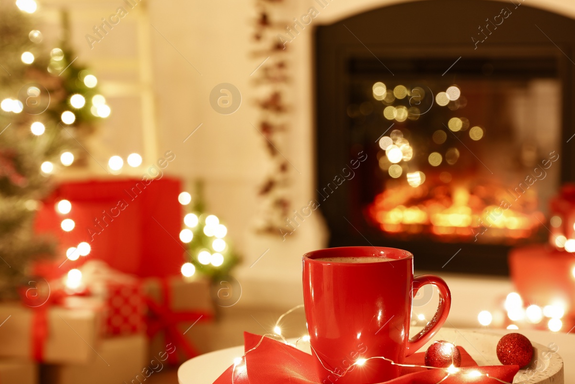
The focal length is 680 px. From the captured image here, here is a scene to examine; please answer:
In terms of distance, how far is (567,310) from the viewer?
1756 millimetres

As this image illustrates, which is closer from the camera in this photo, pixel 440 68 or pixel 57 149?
pixel 57 149

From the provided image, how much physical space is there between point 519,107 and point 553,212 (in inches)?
36.7

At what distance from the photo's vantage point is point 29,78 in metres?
2.15

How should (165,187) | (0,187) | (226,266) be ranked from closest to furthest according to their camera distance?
(0,187) → (165,187) → (226,266)

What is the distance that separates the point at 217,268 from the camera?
2.83m

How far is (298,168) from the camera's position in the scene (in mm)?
2935

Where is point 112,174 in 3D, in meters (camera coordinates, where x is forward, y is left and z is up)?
(2.63, 0.67, 0.07)

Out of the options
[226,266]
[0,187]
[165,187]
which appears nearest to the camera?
[0,187]

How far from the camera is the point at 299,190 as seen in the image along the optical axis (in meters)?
2.95

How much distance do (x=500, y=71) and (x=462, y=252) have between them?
0.75 metres

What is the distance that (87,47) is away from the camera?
3.30 meters

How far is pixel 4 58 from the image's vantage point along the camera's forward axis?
199 centimetres

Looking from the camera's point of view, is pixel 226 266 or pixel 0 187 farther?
pixel 226 266

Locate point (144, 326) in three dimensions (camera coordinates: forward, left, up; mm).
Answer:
(2105, 437, -412)

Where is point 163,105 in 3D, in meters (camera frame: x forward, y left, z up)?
(3.24, 0.59, 0.41)

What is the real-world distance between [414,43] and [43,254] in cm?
163

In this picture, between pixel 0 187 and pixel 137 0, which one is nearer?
pixel 0 187

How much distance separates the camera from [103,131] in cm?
324

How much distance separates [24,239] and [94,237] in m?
0.25

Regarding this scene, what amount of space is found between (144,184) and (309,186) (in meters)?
0.84

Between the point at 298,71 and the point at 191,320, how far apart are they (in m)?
1.21

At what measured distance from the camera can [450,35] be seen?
269 cm
